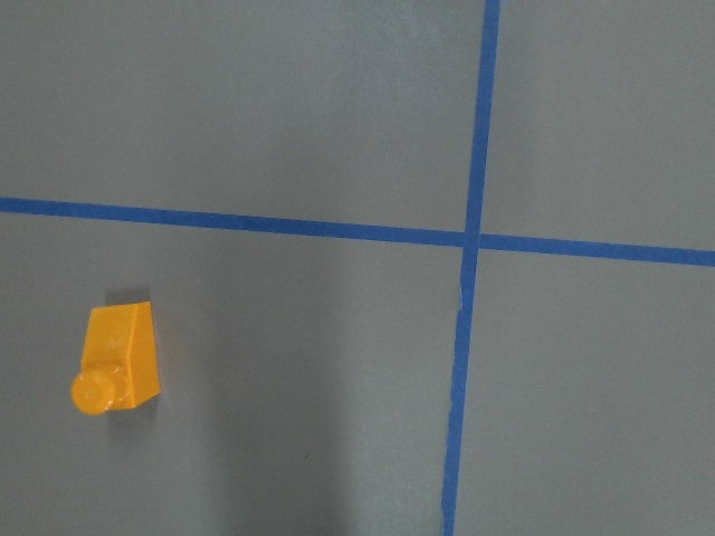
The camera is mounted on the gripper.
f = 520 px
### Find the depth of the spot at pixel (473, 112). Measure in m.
0.339 m.

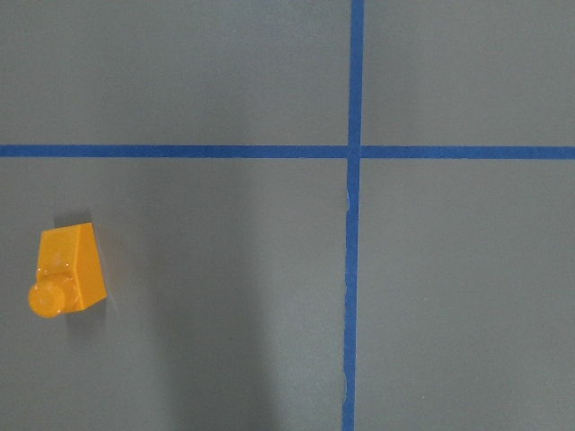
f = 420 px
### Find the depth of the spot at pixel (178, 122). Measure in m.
0.330 m.

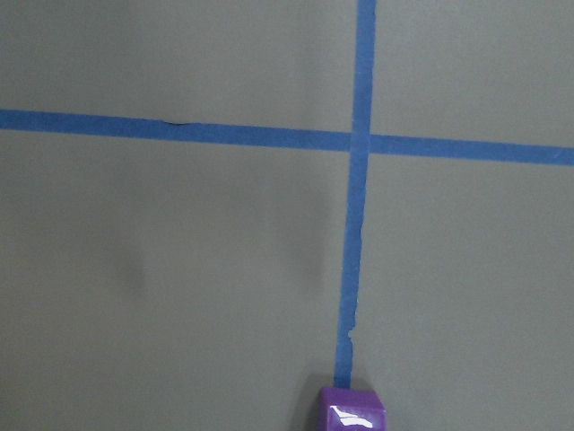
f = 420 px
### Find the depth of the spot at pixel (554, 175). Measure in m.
0.232 m.

